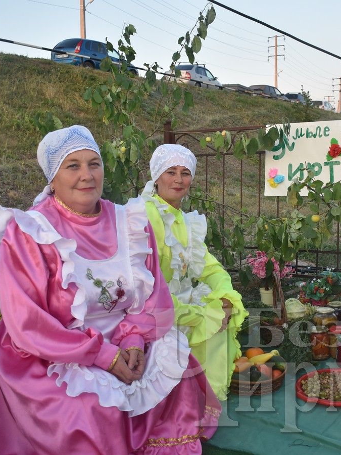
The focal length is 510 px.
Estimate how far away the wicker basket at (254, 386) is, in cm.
314.8
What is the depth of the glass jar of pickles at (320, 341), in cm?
368.4
